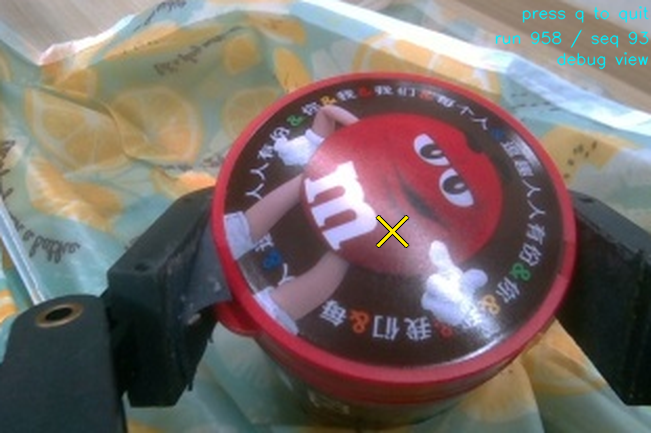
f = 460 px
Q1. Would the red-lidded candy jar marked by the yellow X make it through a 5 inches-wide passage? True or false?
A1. True.

